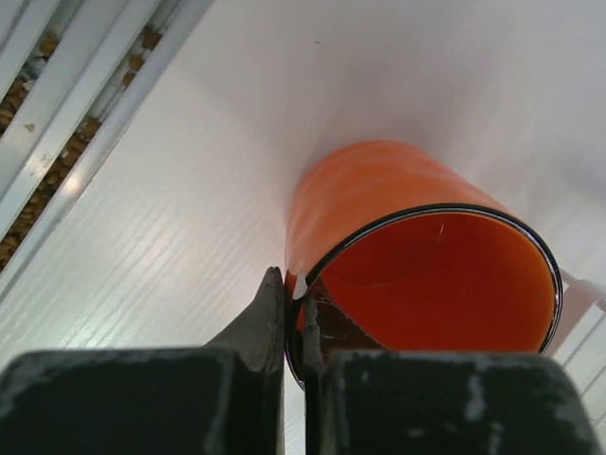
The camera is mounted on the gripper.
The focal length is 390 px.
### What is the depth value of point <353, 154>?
17.4 centimeters

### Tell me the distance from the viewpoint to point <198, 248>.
19.7 centimeters

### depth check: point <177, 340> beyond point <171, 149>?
yes

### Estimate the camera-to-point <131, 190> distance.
18.0 centimeters

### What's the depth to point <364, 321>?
17.3 centimeters

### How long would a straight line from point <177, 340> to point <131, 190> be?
9.0 centimeters

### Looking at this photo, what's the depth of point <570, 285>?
18.7 centimeters

